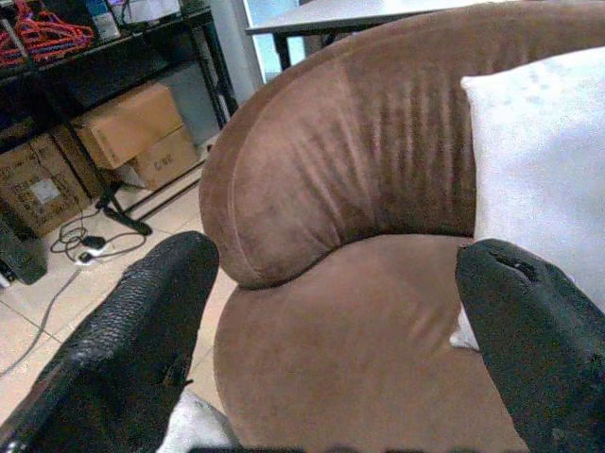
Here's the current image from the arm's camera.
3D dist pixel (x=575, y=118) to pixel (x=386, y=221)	0.361 m
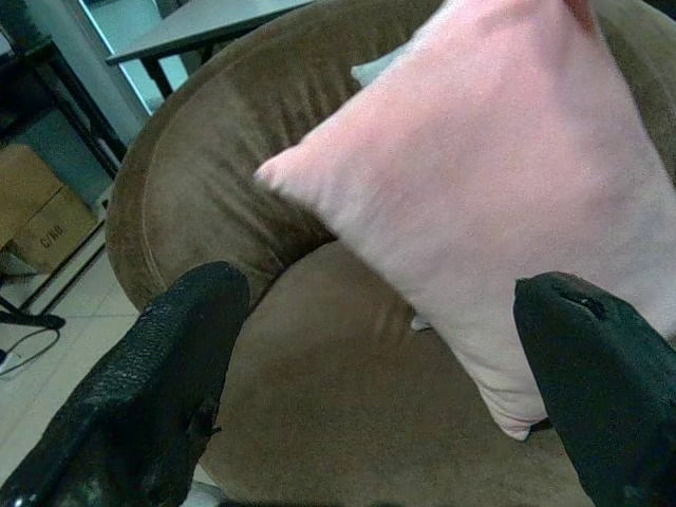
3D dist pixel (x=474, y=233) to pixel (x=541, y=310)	0.259 m
